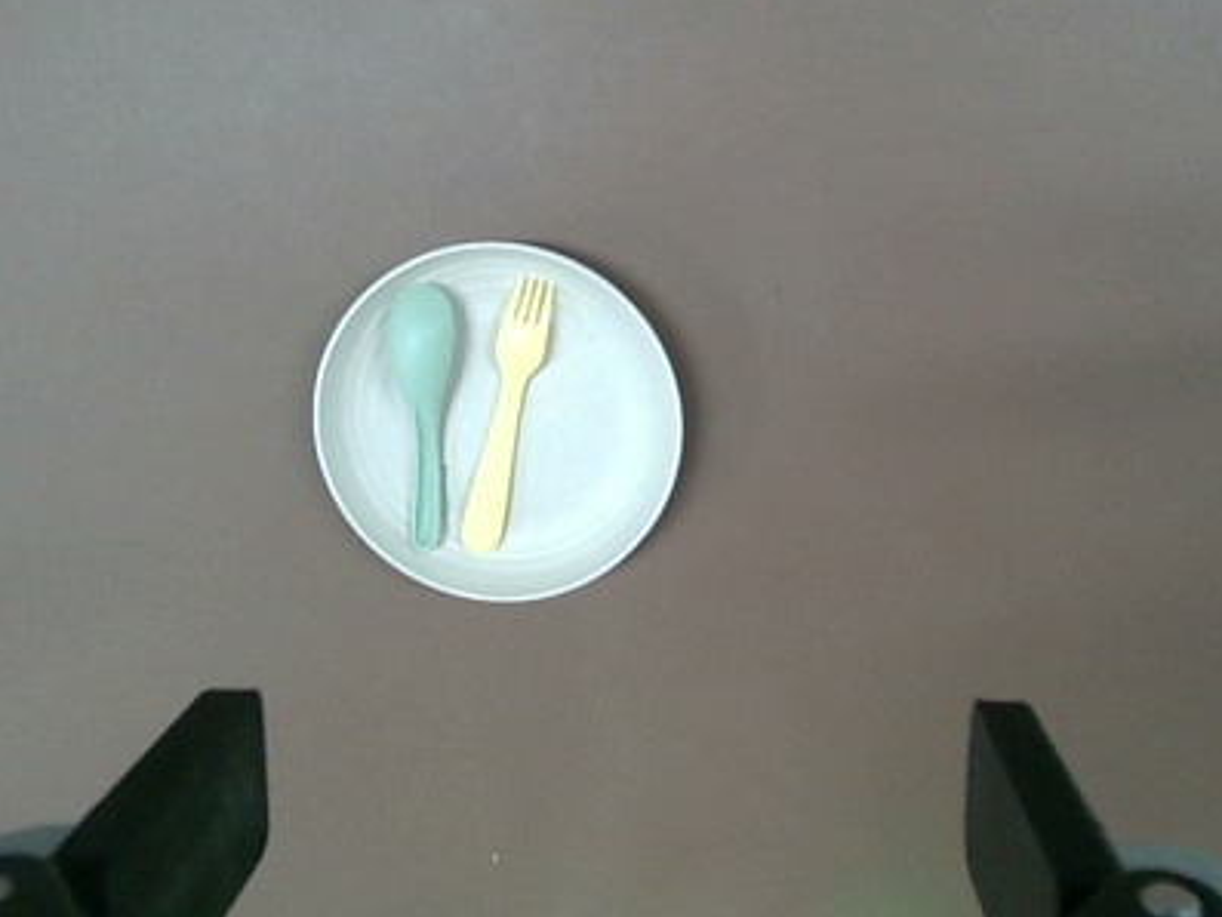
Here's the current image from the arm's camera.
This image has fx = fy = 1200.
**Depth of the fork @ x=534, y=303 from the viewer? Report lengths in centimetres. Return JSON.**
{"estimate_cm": 64.2}

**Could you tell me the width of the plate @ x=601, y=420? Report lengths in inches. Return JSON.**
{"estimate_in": 7.8}

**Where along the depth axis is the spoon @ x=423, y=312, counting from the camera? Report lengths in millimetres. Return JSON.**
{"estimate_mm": 634}

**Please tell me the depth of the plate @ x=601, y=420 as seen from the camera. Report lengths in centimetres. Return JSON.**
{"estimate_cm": 65.5}

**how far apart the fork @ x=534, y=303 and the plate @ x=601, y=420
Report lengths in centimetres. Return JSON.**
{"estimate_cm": 7.4}

